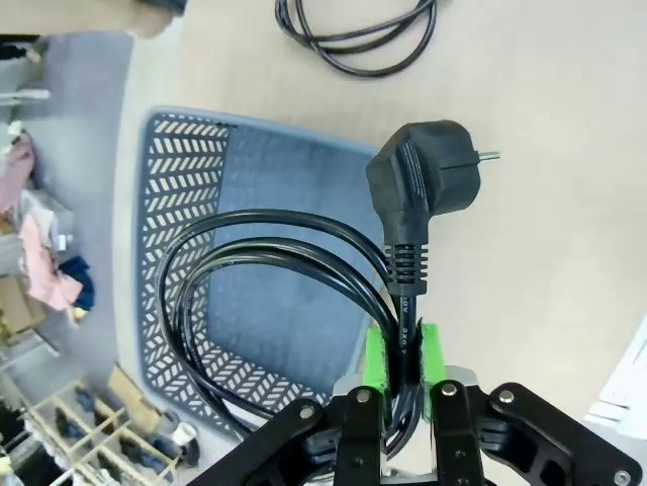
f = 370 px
The distance from the camera to the plug seen at (426, 180) is 4.8 inches.
The camera is separated from the point at (268, 62) by 13.6 inches.
The distance from the camera to the point at (25, 136) is 81.2 inches.
The segment joining the point at (78, 78) and the plug seen at (426, 180) has a length of 97.0 inches.
Straight-line distance, the point at (25, 136) to the point at (584, 193): 127.2 inches.
The distance from the camera to the point at (538, 152) is 11.2 inches.
Measured from the camera, the closer of the point at (584, 193) and the point at (78, 78) is the point at (584, 193).
